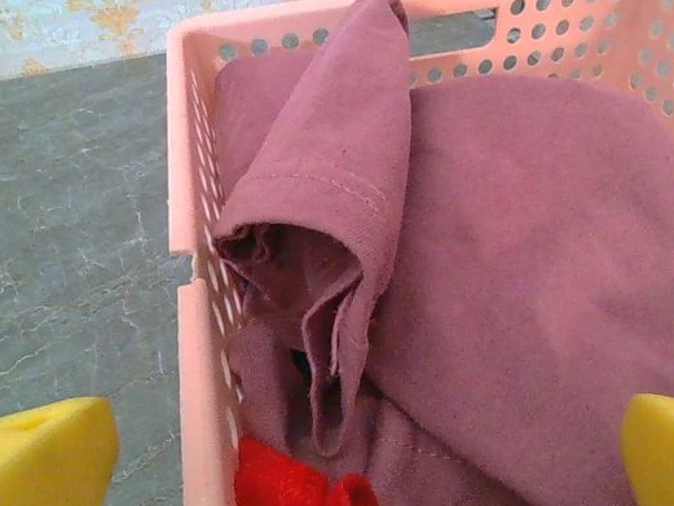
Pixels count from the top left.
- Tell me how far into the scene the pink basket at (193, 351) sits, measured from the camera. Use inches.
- Maybe 4.0 in.
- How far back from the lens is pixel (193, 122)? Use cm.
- Close to 17.9 cm.
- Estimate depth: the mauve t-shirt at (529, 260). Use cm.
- That's 13.2 cm.
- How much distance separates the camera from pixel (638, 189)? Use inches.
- 5.5 in or so.
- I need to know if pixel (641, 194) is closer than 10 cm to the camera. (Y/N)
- N
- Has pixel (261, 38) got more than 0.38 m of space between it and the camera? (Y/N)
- N
